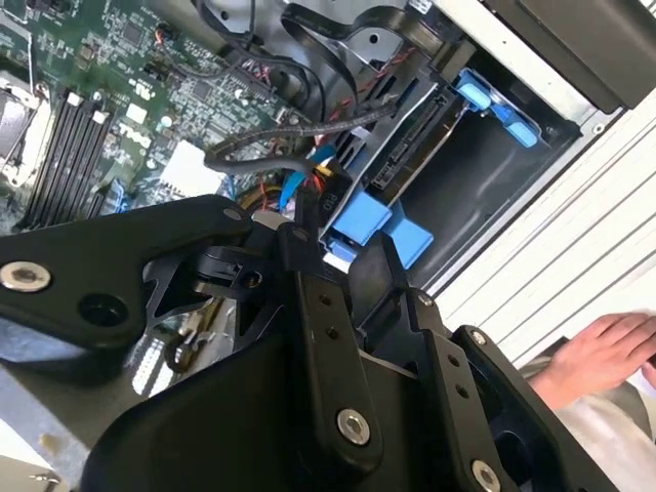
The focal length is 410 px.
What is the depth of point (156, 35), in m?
0.281
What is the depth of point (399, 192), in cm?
22.0
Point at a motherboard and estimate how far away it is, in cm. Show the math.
Pixel: (128, 120)
Endpoints: (25, 116), (301, 116)
Apparent span = 301 − 25 = 276 px
Physical span ≈ 22.5 cm
Distance from the camera = focal length × physical span / apparent span = 410 × 22.5 / 276 = 33.4 cm
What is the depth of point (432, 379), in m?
0.088
